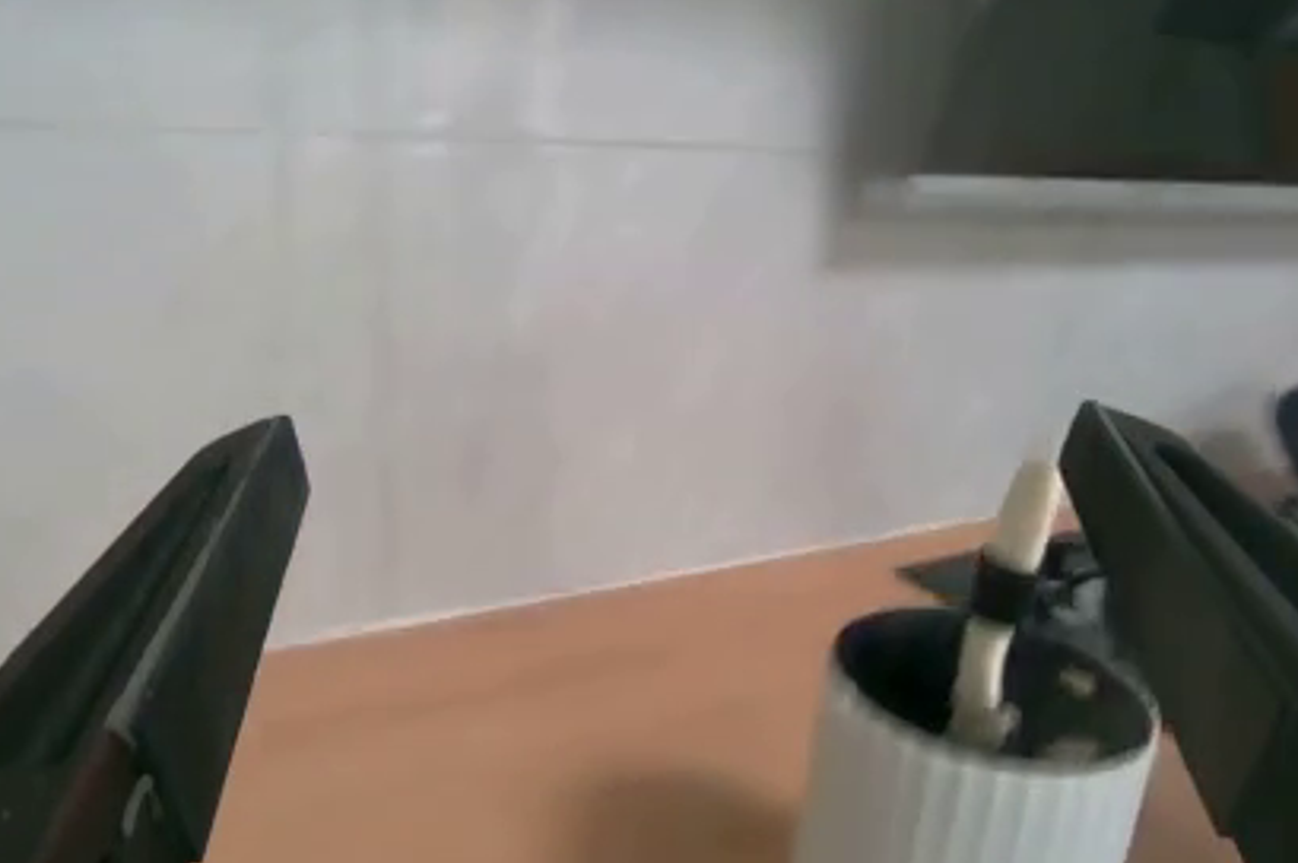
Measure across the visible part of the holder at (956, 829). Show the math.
Physical span ~ 13.5 cm
Edges: (808, 802), (1120, 859)
Span in pixels = sqrt((1120 - 808)**2 + (859 - 802)**2) = 317 px
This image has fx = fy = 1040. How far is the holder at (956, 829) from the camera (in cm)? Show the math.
Depth = focal length * physical span / span in pixels = 1040 * 13.5 / 317 = 44.3 cm
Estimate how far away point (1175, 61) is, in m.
0.905
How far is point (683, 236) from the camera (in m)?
0.896
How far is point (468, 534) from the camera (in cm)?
91.2
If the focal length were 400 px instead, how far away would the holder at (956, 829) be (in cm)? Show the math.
Depth = focal length * physical span / span in pixels = 400 * 13.5 / 317 = 17.0 cm
